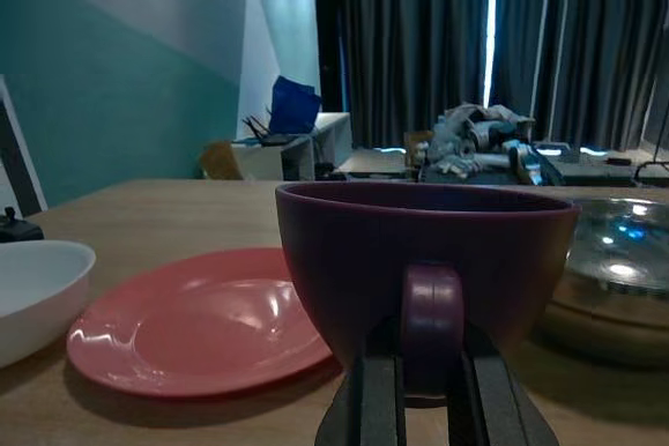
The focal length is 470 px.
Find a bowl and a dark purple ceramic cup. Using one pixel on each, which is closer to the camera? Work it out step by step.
Bowl: at (655, 297), depth ≈ 22.8 cm
Dark purple ceramic cup: at (355, 237), depth ≈ 11.0 cm
Comparison: 11.0 < 22.8
Answer: dark purple ceramic cup
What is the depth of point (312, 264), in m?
0.124
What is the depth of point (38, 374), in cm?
27.0
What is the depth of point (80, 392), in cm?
25.4
